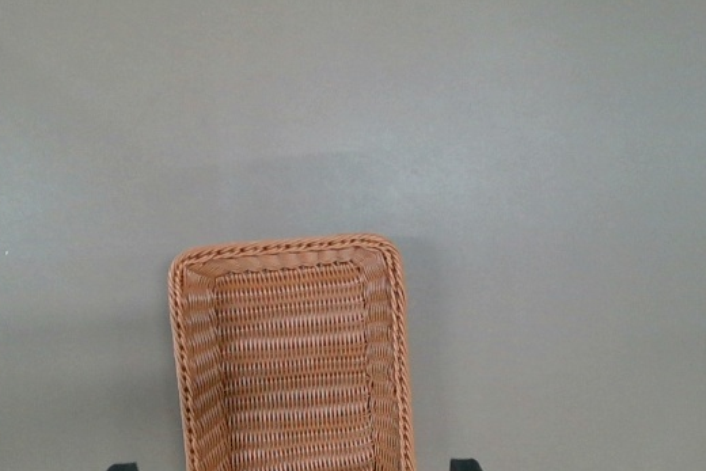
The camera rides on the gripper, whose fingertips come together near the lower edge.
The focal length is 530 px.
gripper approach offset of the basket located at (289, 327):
17 inches
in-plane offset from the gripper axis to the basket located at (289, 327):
left 1 inch and down 2 inches
